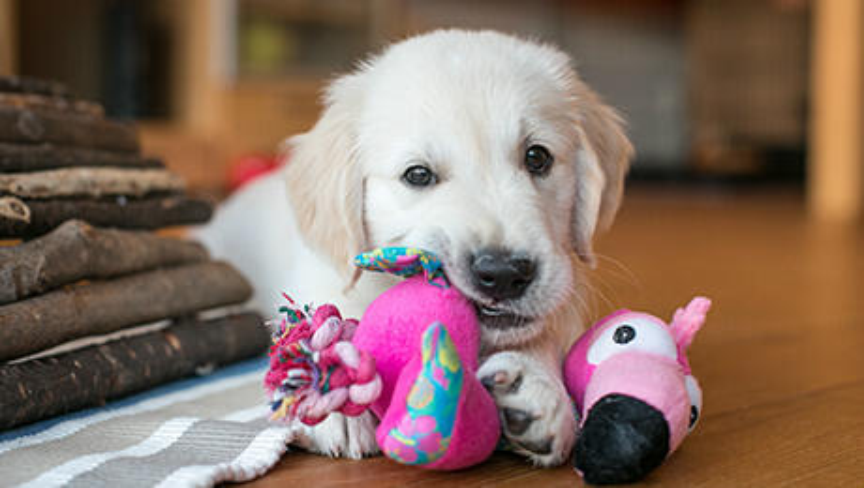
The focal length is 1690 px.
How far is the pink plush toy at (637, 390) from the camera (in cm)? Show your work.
Opposite edges: (628, 310), (628, 484)
Real span ~ 6.4 cm
Span in the image = 484 - 310 = 174 px
Distance from the camera = focal length * real span / span in the image = 1690 * 6.4 / 174 = 62.2 cm
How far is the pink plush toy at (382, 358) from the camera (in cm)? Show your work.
Opposite edges: (267, 394), (490, 394)
Real span ~ 8.1 cm
Span in the image = 490 - 267 = 223 px
Distance from the camera = focal length * real span / span in the image = 1690 * 8.1 / 223 = 61.4 cm
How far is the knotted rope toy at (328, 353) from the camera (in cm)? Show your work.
Opposite edges: (320, 305), (319, 423)
Real span ~ 4.3 cm
Span in the image = sqrt((320 - 319)**2 + (423 - 305)**2) = 118 px
Distance from the camera = focal length * real span / span in the image = 1690 * 4.3 / 118 = 61.6 cm
